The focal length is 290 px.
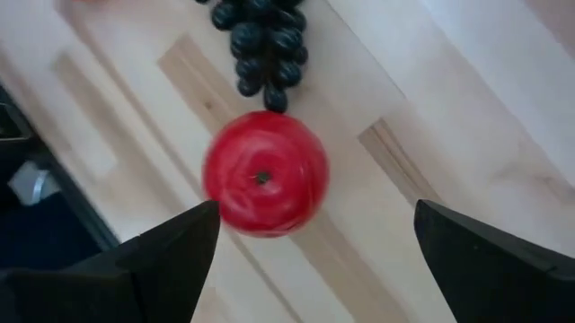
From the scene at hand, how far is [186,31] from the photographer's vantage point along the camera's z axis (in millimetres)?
228

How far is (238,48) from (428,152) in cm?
13.8

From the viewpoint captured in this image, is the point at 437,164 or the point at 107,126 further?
the point at 107,126

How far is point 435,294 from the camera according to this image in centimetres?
20.2

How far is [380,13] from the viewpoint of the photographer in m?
0.191

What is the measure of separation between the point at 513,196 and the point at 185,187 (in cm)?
23.7

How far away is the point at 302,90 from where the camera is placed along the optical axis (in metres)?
0.210

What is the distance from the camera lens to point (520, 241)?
7.2 cm

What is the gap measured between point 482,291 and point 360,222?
136mm

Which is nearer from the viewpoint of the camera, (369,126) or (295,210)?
(295,210)

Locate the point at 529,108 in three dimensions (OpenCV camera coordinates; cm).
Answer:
(14.6, -3.3, 17.5)

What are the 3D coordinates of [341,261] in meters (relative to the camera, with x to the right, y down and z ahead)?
(0.039, 0.074, 0.217)

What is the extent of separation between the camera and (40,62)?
0.268 meters

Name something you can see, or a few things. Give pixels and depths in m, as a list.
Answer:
- grapes [260,40]: 0.171 m
- apple [265,173]: 0.144 m
- counter [431,99]: 0.189 m

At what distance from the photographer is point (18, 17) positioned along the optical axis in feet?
0.880

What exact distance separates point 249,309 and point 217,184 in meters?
0.142

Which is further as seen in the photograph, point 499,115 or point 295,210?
point 499,115

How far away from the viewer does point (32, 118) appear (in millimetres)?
278
